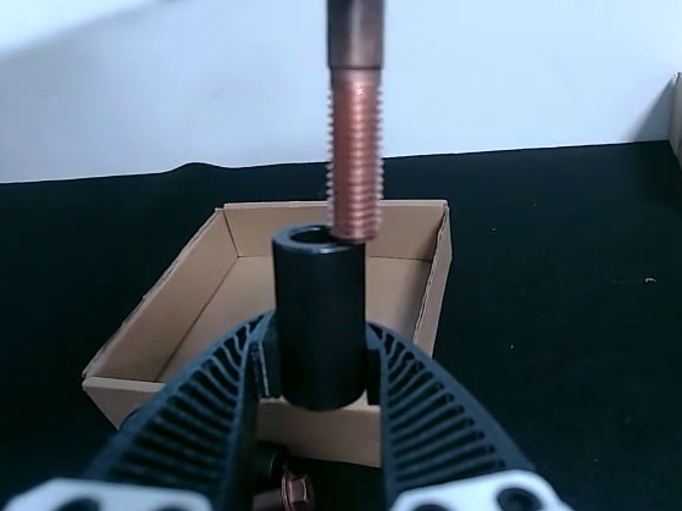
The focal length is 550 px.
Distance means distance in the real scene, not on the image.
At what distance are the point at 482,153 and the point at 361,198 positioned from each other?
39.2 cm

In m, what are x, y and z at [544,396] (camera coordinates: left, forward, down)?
(-0.095, 0.256, 0.066)

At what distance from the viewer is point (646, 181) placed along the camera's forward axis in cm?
38.1

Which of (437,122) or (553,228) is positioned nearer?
(553,228)

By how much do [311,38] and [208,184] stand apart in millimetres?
169

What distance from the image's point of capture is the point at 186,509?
0.075 meters

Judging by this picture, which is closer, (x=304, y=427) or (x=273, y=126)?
(x=304, y=427)

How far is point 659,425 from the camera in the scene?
0.233m

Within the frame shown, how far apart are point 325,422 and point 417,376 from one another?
14.1cm

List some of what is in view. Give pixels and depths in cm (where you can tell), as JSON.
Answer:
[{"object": "black sleeve", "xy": [316, 288], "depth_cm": 11.1}, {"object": "copper bolt", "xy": [354, 135], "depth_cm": 9.5}, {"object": "open cardboard box", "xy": [420, 272]}, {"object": "black table", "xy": [585, 318], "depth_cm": 29.0}]

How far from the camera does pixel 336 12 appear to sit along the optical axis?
0.088 meters

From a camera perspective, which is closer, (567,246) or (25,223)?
(567,246)

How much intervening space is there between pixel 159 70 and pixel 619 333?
440 mm

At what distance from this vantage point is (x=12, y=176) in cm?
64.8

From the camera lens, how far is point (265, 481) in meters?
0.245

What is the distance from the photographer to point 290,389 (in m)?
0.123

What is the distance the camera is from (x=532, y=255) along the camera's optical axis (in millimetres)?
341

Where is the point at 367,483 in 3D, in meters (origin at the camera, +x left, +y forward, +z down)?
(-0.012, 0.242, 0.099)
